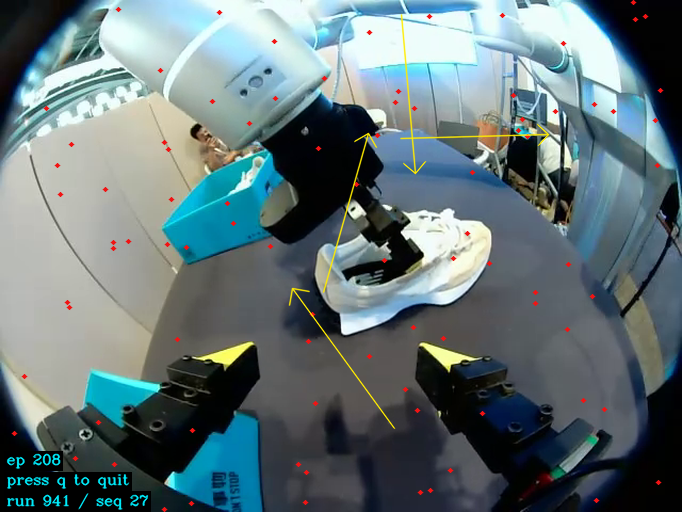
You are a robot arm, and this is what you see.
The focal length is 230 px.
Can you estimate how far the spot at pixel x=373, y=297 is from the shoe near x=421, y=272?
2.6 inches

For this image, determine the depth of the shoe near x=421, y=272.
10.3 inches

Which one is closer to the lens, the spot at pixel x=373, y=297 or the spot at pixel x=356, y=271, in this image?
The spot at pixel x=373, y=297

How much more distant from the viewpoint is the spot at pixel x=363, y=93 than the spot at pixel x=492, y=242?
57.6 inches

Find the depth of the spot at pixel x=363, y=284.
12.3 inches

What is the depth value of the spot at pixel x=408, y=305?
11.8 inches

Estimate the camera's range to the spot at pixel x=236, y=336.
13.6 inches

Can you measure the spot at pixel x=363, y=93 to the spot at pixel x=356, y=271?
90.1 inches

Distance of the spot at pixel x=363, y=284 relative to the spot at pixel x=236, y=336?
9.2 inches

